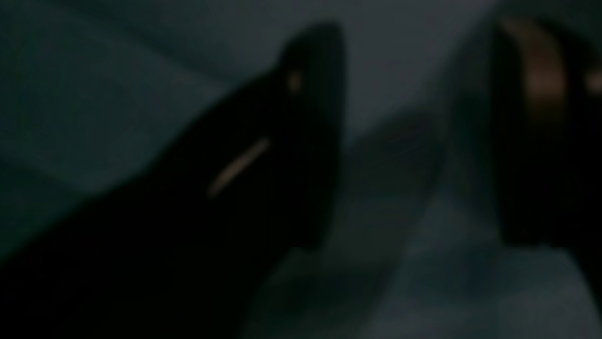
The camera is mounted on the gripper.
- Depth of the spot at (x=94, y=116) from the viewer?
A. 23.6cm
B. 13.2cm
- B
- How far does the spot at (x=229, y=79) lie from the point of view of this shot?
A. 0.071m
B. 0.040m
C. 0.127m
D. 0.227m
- C
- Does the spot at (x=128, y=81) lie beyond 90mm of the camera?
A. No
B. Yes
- B
